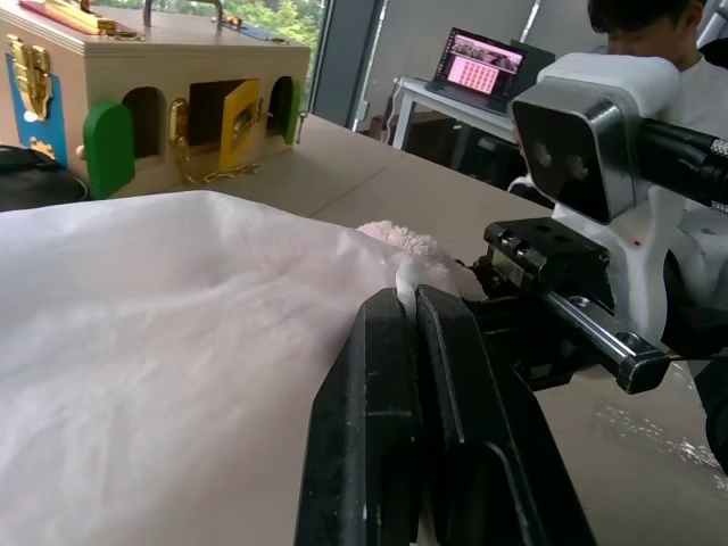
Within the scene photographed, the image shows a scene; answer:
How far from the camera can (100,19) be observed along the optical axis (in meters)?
0.323

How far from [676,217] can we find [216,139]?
1.301 ft

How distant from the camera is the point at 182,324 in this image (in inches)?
3.56

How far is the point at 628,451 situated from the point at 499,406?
0.994 ft

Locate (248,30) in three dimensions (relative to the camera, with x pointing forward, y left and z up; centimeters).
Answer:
(49.7, 13.2, 27.5)

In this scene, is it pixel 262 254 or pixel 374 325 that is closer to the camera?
pixel 374 325

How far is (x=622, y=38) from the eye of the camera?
882mm

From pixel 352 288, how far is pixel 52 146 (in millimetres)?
354

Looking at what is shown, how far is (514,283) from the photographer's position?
6.05 inches

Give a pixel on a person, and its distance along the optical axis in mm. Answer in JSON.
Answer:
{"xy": [648, 24], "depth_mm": 857}

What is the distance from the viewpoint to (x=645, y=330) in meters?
0.158

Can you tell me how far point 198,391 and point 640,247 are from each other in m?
0.146

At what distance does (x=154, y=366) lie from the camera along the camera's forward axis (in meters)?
0.081

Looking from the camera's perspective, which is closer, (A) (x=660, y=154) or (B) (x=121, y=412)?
(B) (x=121, y=412)

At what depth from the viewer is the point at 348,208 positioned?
1.588 ft

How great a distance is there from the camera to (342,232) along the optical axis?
12.3cm

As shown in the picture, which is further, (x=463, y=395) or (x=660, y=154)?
(x=660, y=154)

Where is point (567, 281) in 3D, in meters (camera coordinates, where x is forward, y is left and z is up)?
(0.143, -0.064, -0.002)
